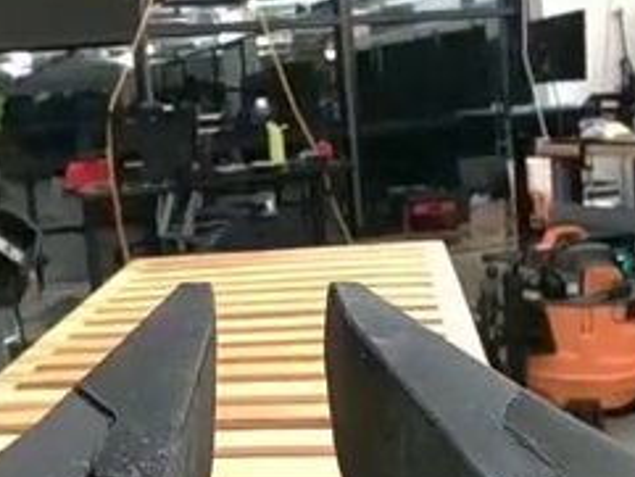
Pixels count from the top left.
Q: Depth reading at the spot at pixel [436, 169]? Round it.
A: 18 feet
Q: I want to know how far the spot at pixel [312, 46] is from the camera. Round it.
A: 17 feet
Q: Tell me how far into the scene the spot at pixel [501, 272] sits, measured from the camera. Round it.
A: 11 feet
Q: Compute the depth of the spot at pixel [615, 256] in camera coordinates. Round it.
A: 11 feet
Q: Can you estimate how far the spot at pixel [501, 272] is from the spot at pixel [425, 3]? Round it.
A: 9 feet
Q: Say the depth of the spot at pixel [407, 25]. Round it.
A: 18 feet
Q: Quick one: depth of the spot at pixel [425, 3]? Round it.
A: 18 feet
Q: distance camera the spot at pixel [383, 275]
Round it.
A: 2 feet
